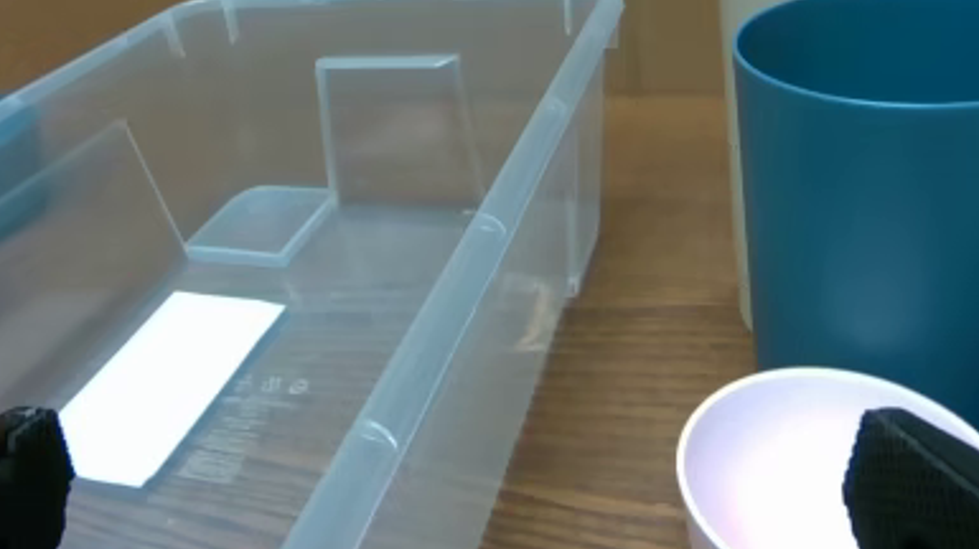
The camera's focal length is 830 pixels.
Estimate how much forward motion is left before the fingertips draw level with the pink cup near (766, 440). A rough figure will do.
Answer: The pink cup near (766, 440): 11 cm.
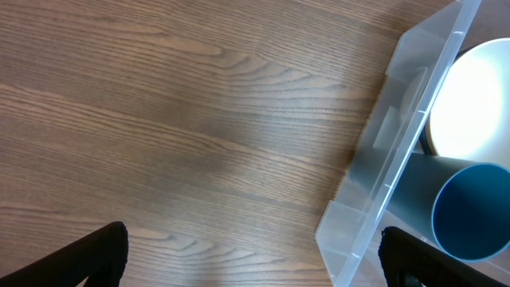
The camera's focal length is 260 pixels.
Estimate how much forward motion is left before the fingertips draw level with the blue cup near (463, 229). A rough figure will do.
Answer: The blue cup near (463, 229): 12 cm.
